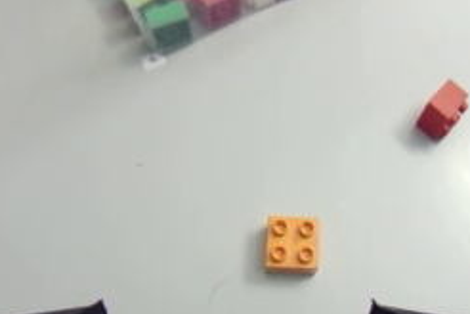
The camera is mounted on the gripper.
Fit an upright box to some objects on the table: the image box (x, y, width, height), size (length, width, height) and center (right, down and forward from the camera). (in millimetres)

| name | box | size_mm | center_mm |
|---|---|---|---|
| red toy brick | [417, 80, 51, 60] | [36, 23, 32] | [150, -32, 289] |

